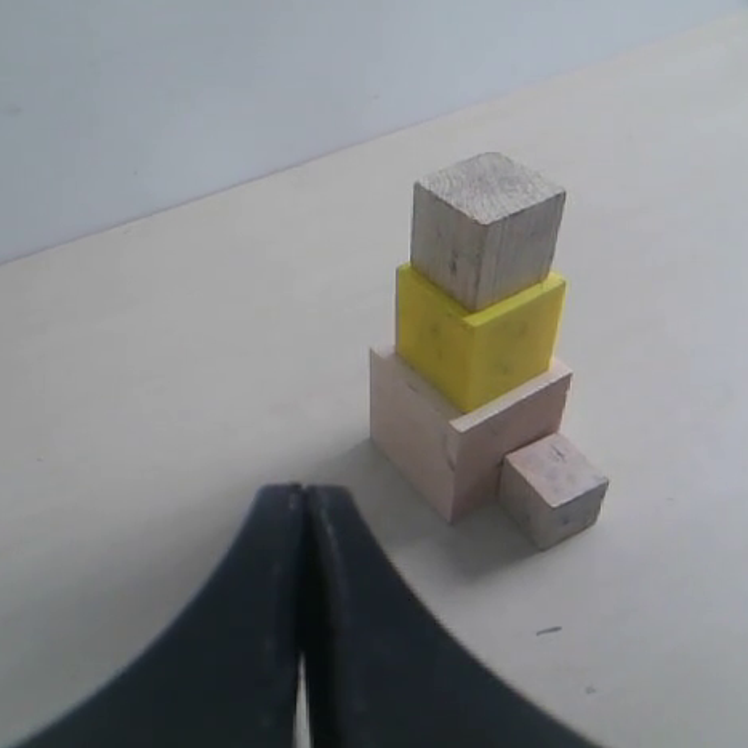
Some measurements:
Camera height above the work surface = 36 centimeters
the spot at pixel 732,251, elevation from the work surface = 0 centimeters
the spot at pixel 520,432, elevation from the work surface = 5 centimeters
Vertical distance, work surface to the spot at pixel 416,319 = 11 centimeters
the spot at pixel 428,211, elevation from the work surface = 16 centimeters
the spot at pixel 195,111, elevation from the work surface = 8 centimeters
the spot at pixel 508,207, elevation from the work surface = 18 centimeters
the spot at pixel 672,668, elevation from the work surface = 0 centimeters
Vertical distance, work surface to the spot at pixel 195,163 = 4 centimeters
